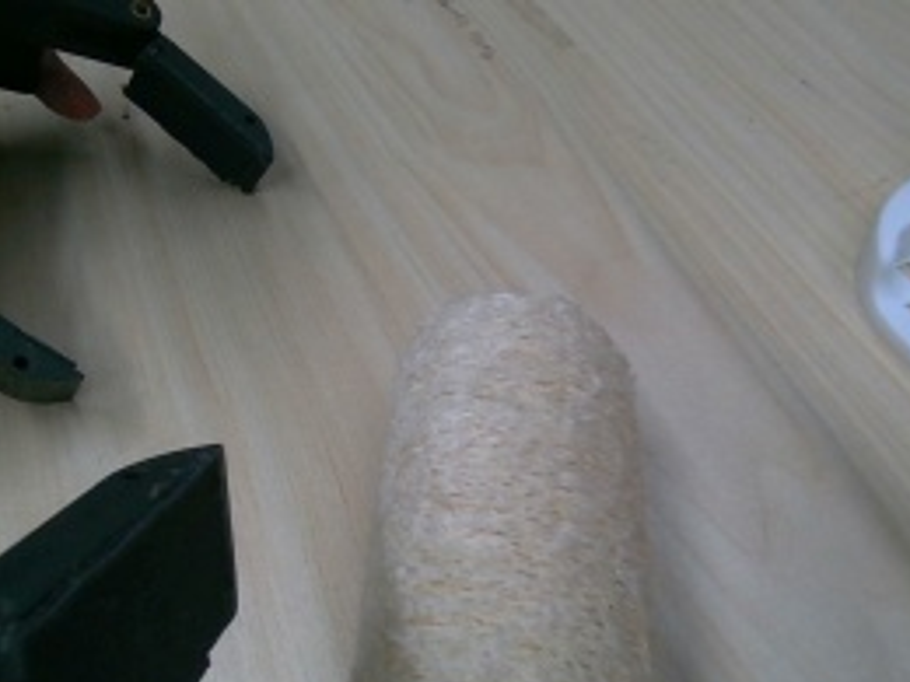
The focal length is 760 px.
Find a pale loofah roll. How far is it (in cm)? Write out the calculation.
Location: (512, 561)
Opposite edges: (379, 541), (645, 586)
Size in the image = sqrt((645 - 379)**2 + (586 - 541)**2) = 270 px
Real size ~ 4.2 cm
Distance from the camera = focal length * real size / size in the image = 760 * 4.2 / 270 = 11.8 cm
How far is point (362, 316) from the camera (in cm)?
19.9
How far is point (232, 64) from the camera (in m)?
0.266
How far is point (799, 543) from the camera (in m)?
0.159
